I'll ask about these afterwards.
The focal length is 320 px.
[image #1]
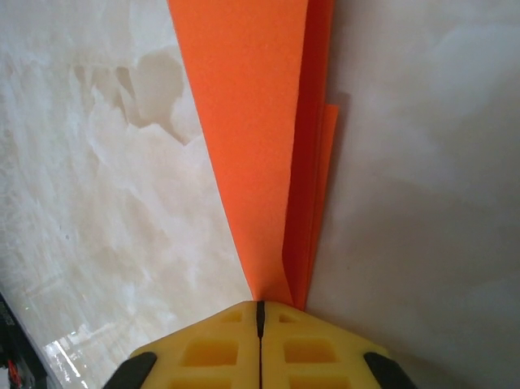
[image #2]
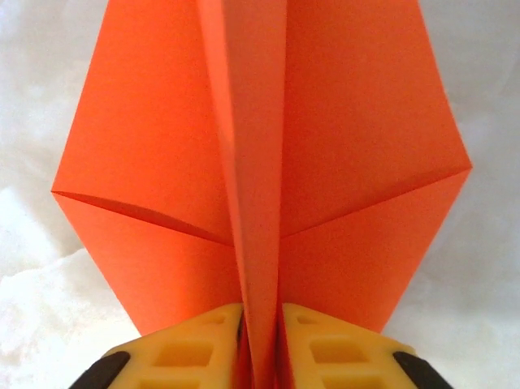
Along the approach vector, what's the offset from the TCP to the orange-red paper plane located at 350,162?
0.006 metres
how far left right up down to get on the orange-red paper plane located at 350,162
right by 0.021 metres, up by 0.046 metres
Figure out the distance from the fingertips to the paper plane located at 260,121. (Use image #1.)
0.057 metres
